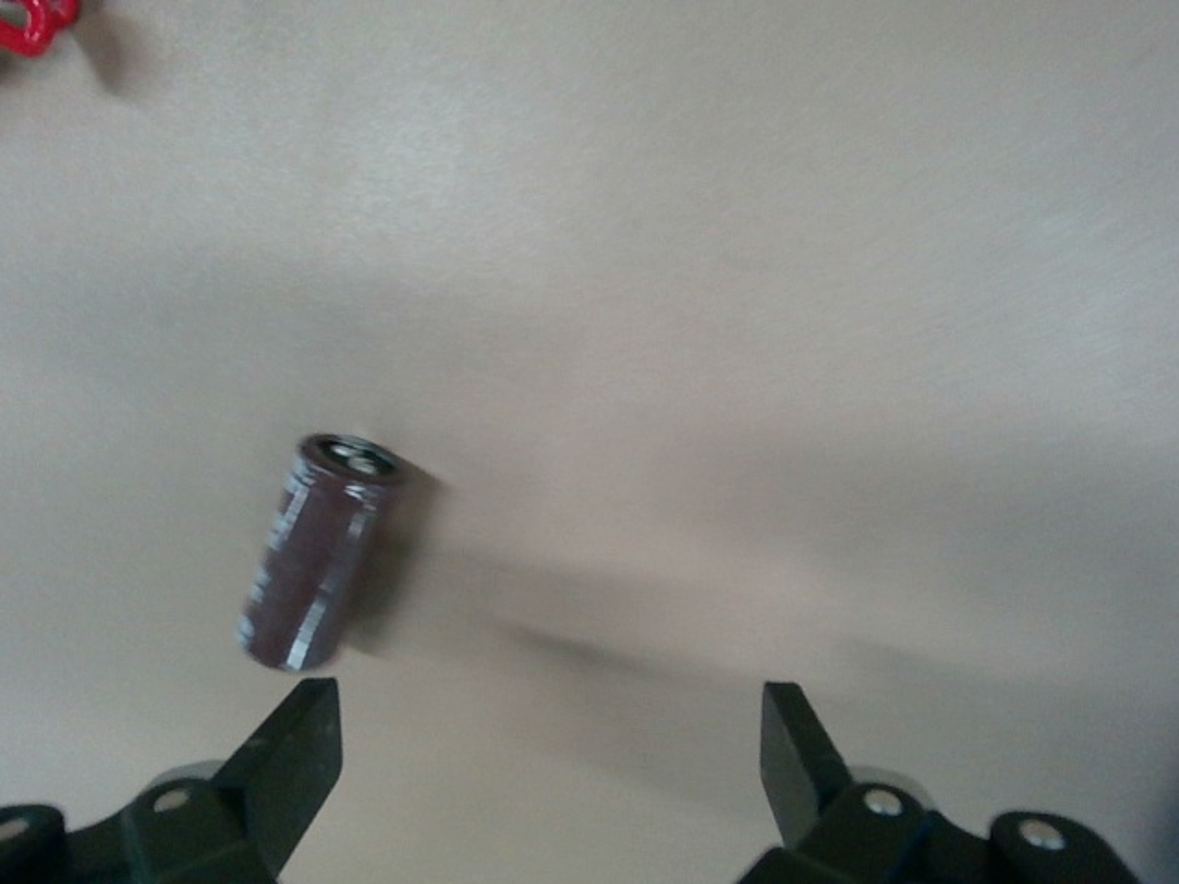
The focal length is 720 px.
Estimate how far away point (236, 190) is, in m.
0.199
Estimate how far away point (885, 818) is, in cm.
10.0
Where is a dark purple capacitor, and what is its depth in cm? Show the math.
Pixel: (323, 549)
Edge pixels: (279, 669), (360, 439)
Apparent size = √((360 − 279)² + (669 − 439)²) = 244 px
Real size ≈ 6.5 cm
Depth = focal length × real size ÷ apparent size = 720 × 6.5 ÷ 244 = 19.2 cm
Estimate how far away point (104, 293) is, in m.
0.211
